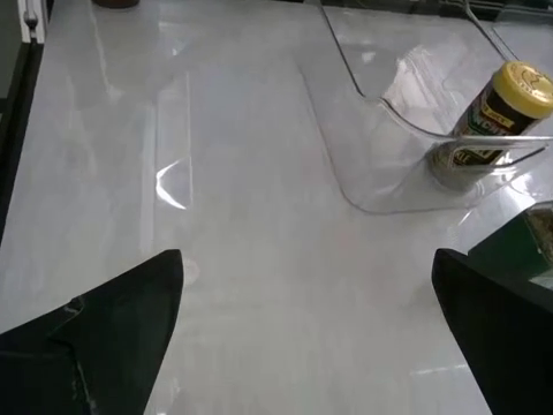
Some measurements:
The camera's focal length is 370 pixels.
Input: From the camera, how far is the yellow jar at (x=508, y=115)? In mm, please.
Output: 284mm
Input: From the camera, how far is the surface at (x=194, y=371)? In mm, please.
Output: 228mm
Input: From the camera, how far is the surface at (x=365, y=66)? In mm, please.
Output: 430mm
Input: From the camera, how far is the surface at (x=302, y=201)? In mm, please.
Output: 311mm
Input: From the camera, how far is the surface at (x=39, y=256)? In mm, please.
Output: 247mm
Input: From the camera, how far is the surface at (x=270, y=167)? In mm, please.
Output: 323mm
